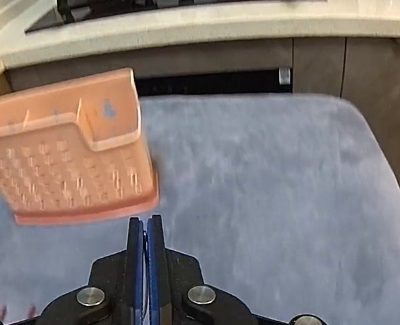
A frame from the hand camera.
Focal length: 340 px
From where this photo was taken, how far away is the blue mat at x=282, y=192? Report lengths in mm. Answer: approx. 391mm
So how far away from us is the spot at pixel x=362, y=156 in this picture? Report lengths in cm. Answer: approx. 41.5cm
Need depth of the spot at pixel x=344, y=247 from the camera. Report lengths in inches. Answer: approx. 12.9in
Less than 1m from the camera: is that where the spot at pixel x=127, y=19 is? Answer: yes
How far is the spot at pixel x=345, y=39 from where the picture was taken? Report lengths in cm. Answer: approx. 65.2cm
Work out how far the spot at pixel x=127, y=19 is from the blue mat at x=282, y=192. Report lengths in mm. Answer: approx. 546mm
